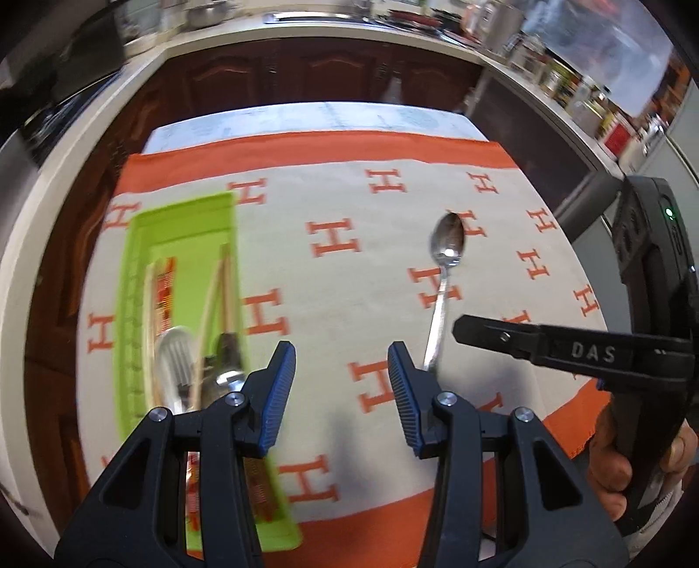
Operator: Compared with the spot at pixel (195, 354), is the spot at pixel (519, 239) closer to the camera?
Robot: No.
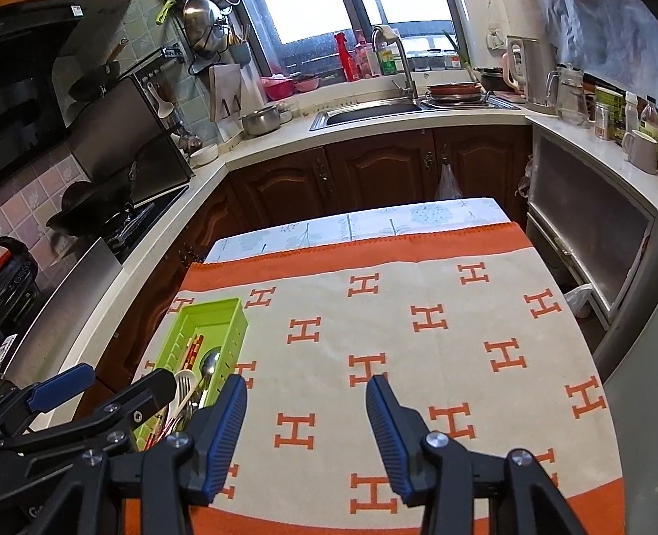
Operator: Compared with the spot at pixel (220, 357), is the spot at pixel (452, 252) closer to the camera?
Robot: No.
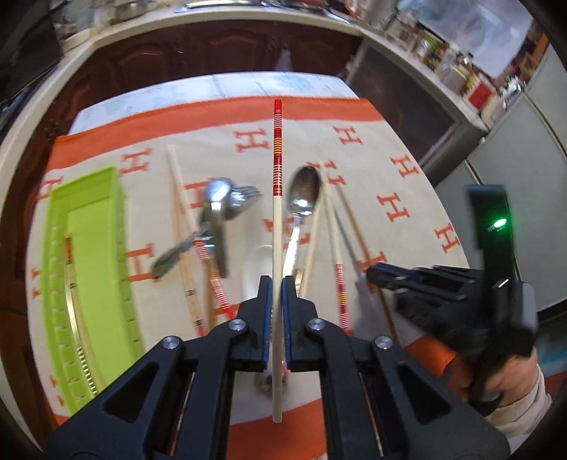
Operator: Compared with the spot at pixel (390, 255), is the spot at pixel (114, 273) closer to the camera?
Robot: Yes.
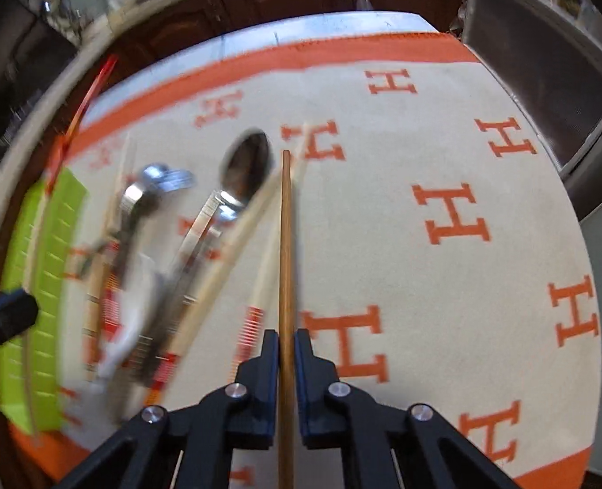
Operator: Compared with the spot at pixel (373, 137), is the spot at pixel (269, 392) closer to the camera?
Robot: Yes.
